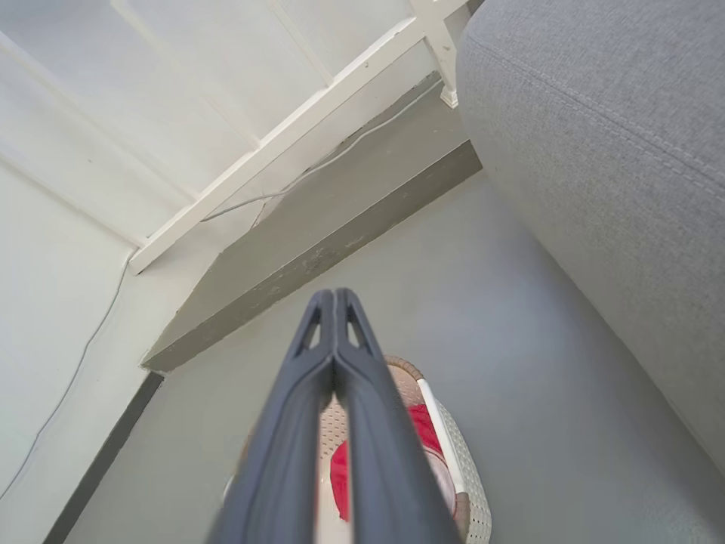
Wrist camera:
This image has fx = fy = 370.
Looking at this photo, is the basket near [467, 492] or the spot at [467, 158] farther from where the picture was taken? The spot at [467, 158]
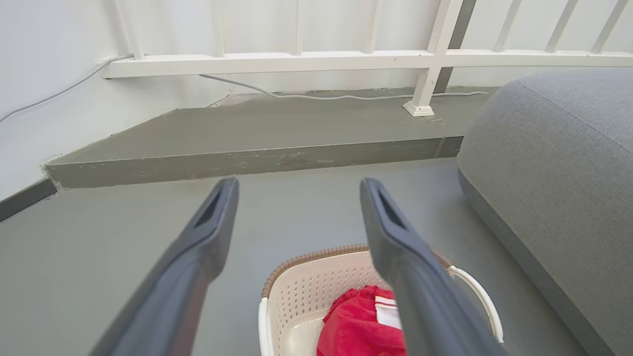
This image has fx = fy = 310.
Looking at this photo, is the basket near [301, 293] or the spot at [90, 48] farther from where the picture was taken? The spot at [90, 48]
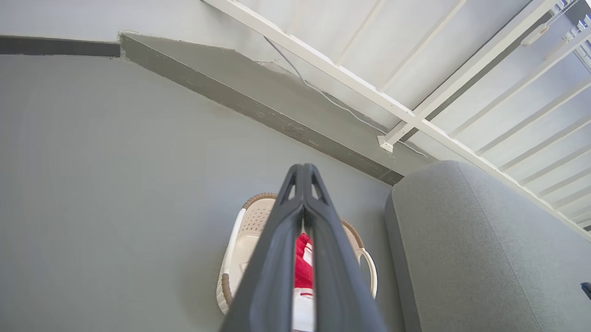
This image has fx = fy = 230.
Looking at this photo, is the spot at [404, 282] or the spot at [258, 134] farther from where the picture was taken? The spot at [258, 134]
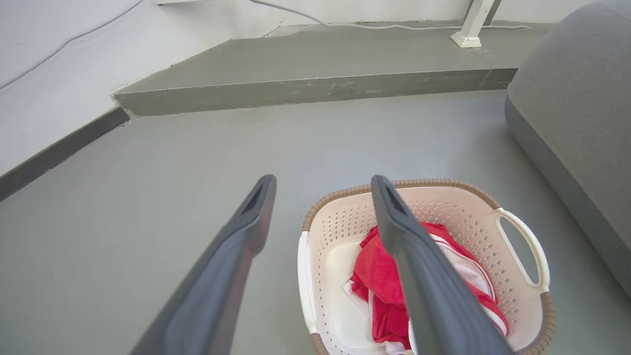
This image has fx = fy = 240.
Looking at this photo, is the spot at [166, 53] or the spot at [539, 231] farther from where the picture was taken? The spot at [166, 53]
